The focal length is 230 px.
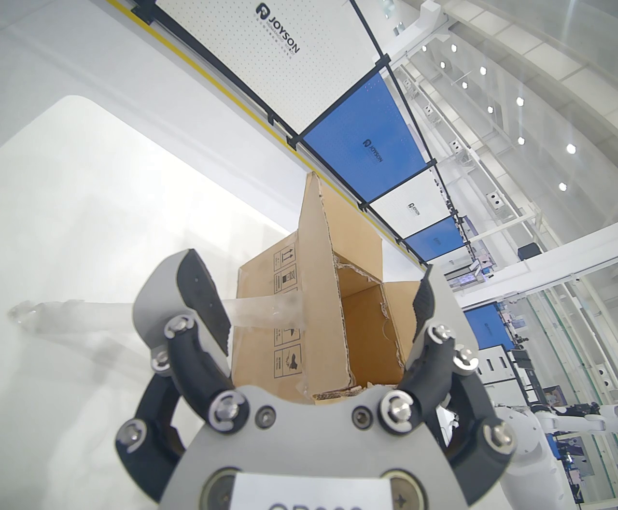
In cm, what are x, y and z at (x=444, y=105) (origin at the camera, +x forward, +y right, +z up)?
(608.5, 358.3, 412.0)

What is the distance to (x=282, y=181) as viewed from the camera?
6.604 feet

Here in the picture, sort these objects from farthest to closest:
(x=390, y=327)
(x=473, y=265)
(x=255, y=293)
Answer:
(x=473, y=265) > (x=390, y=327) > (x=255, y=293)

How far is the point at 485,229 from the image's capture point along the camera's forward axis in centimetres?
526.4

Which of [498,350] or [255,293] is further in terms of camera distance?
[498,350]

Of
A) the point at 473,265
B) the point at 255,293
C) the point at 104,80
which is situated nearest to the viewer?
the point at 255,293

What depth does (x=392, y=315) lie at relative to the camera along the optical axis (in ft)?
1.67

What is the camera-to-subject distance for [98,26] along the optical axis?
117.2 cm

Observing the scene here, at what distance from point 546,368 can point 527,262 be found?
2.37 metres

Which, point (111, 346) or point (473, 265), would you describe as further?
point (473, 265)

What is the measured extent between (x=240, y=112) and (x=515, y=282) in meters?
5.92

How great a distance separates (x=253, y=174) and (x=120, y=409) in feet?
5.58

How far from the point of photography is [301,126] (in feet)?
7.39

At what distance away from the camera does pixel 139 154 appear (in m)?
0.39

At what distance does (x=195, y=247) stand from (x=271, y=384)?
0.865 ft

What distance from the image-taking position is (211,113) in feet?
5.46

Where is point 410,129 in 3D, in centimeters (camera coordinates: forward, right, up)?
(236.9, 101.2, 132.1)

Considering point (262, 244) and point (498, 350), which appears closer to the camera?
point (262, 244)

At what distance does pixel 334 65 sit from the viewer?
1826mm

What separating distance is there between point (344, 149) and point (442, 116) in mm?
5071

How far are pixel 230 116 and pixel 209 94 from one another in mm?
208

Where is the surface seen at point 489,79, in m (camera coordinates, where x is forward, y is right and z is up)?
(5.160, 4.247, 4.258)

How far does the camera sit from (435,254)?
4629 mm
